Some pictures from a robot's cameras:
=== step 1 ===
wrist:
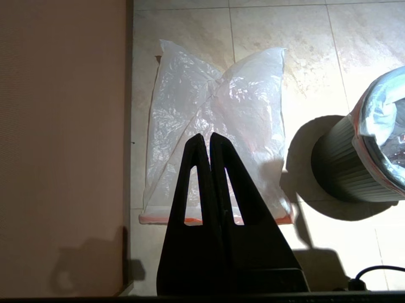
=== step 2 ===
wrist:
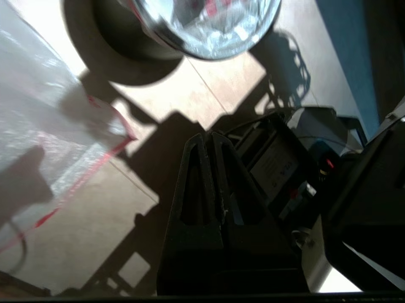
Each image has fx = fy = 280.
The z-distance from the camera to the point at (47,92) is 45.0 cm.
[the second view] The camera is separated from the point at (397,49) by 117.0 cm.
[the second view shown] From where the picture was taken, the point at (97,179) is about 63.3 cm away.
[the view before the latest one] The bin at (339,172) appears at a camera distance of 63.2 cm.
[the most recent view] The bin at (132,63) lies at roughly 64.1 cm from the camera.
